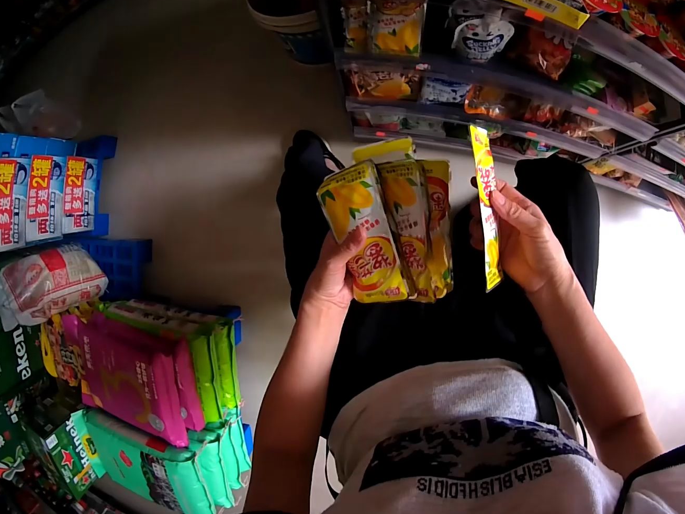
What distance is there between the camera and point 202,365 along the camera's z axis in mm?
771

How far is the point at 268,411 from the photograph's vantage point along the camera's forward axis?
1.100ft

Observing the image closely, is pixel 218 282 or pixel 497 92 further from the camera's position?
pixel 218 282

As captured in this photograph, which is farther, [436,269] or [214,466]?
[214,466]

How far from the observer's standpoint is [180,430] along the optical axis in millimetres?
693

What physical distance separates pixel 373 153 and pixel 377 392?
27.2 cm

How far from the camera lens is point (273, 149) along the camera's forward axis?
0.940m

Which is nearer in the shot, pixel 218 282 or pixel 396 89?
pixel 396 89

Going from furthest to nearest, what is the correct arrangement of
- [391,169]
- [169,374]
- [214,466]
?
[214,466], [169,374], [391,169]

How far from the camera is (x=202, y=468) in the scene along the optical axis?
72.9 cm

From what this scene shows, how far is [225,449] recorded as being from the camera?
780 millimetres

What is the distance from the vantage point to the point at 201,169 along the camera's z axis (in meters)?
0.991

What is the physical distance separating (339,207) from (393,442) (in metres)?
0.242

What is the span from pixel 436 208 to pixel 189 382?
73.0 centimetres

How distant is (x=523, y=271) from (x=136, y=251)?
1155 mm

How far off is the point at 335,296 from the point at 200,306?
32.10 inches

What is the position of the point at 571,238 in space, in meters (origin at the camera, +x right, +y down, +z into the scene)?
(0.332, -0.036, 0.387)

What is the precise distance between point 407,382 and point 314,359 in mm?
110

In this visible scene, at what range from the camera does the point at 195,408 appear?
0.734 metres

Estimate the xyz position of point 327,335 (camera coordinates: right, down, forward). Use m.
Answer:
(-0.019, 0.093, 0.382)

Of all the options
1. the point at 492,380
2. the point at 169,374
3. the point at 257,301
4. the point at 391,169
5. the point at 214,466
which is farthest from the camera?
the point at 257,301

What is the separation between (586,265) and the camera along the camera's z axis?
1.216ft

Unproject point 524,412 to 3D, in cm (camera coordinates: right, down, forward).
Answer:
(17.3, 15.0, 24.9)
